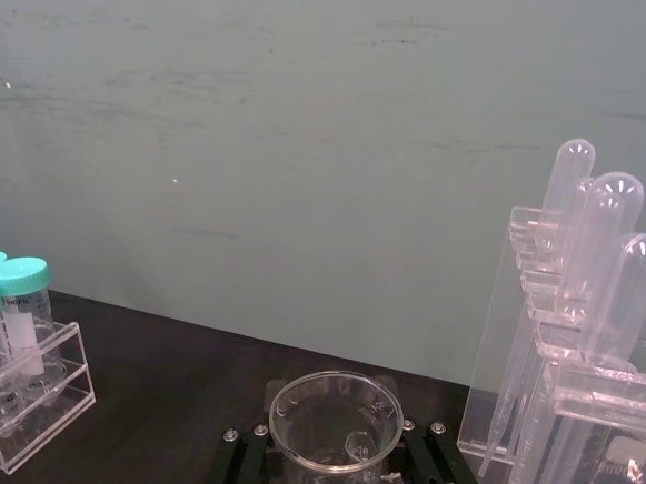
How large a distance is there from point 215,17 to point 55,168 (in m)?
0.432

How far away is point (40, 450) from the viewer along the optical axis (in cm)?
30.6

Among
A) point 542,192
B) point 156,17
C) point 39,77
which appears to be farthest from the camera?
point 39,77

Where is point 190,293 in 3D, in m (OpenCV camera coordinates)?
(-0.252, 0.098, 0.825)

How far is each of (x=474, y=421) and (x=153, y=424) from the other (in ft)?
0.789

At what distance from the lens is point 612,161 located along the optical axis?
53.5cm

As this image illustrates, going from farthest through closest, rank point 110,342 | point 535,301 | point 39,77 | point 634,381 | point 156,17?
1. point 39,77
2. point 156,17
3. point 110,342
4. point 535,301
5. point 634,381

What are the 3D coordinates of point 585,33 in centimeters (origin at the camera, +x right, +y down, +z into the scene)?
(29.5, -23.4, 49.5)

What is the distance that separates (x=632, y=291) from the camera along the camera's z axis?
0.123 m

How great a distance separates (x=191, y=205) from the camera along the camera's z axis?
74.5cm

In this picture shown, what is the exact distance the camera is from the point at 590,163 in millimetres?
193

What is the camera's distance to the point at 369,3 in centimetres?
54.4

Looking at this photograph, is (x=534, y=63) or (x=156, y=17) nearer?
(x=534, y=63)

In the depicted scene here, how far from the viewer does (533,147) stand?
554 mm

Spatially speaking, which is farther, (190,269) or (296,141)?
(190,269)

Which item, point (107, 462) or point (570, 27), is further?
point (570, 27)

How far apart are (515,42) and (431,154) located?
161 mm

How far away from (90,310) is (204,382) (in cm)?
18.7

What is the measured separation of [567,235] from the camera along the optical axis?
191mm

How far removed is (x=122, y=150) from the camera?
73.9 centimetres

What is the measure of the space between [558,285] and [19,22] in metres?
0.873

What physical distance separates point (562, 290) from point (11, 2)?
886 millimetres

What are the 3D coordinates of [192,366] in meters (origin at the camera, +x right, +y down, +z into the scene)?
(-0.119, 0.115, 0.396)
